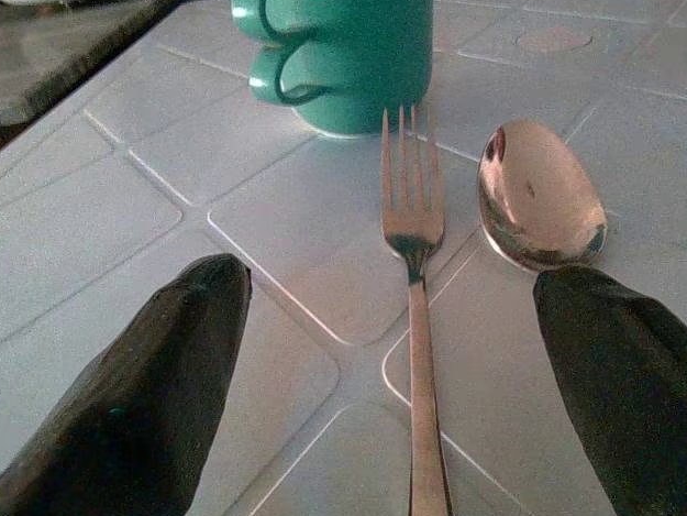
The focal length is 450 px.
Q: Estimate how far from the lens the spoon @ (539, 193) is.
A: 5.8 in.
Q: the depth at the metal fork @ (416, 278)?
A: 5.7 in.
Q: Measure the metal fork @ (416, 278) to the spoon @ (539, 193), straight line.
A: 2.0 in.
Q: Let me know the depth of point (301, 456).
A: 4.3 in.
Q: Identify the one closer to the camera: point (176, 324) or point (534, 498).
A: Point (176, 324).
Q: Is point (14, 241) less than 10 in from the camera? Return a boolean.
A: True
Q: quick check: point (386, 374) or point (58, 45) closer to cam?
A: Point (386, 374).
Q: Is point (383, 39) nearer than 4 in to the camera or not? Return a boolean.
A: False
